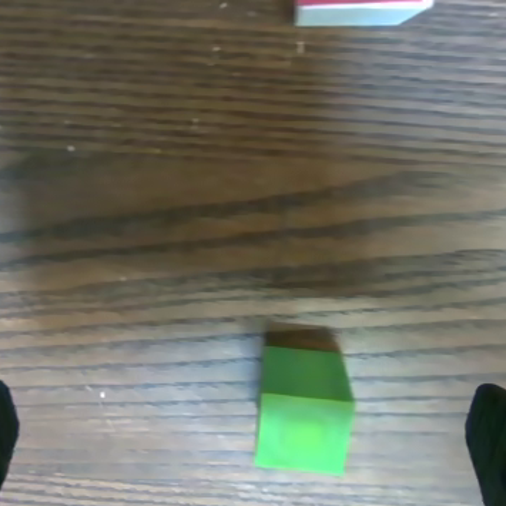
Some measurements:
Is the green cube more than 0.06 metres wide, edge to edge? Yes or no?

No

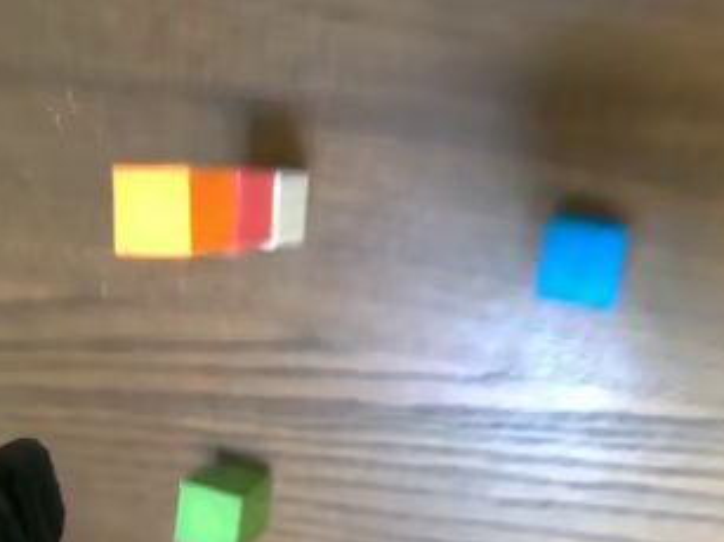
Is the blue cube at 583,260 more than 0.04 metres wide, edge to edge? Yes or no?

No

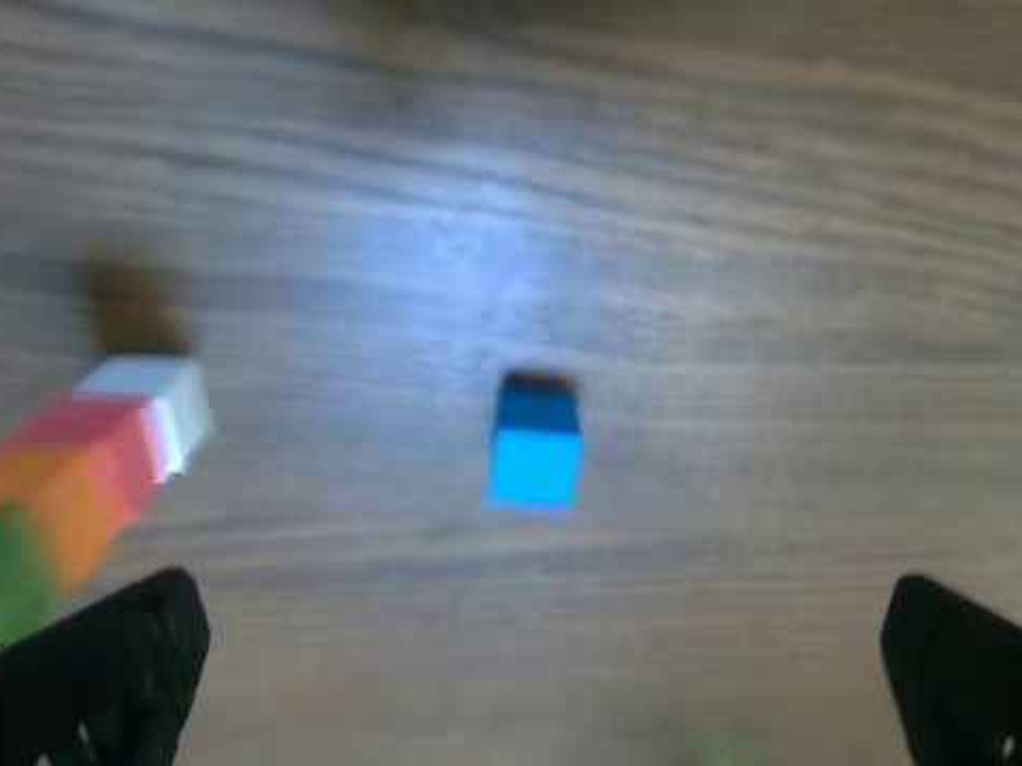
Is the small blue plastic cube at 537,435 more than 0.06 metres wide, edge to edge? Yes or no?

No

